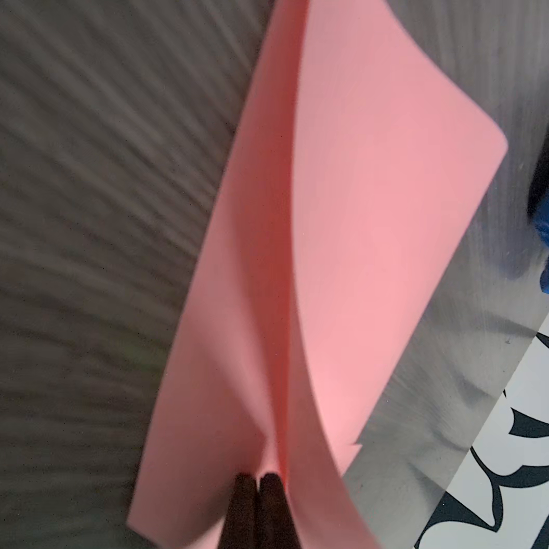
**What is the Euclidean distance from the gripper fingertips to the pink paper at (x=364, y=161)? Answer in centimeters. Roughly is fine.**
Approximately 8 centimeters

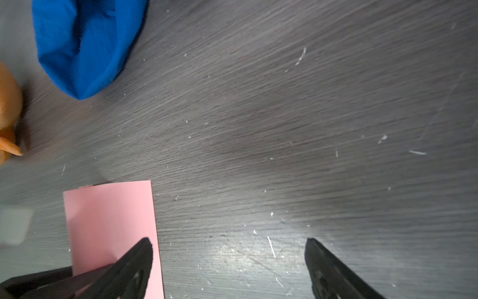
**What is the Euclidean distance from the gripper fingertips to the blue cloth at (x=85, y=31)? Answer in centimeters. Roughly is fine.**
Approximately 22 centimeters

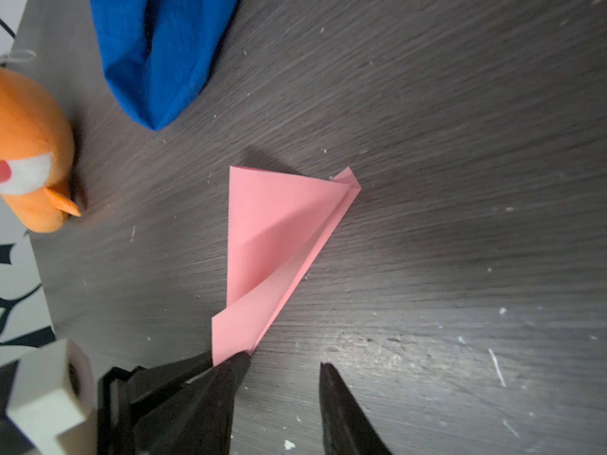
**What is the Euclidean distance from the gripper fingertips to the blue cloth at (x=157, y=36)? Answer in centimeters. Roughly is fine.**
Approximately 19 centimeters

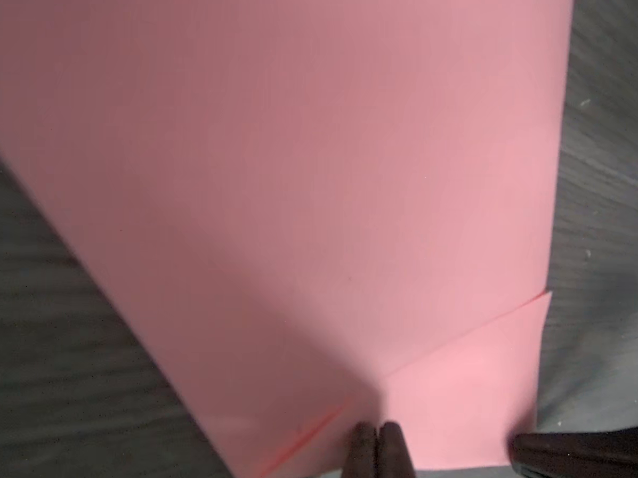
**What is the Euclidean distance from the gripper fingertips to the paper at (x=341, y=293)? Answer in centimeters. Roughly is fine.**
Approximately 4 centimeters

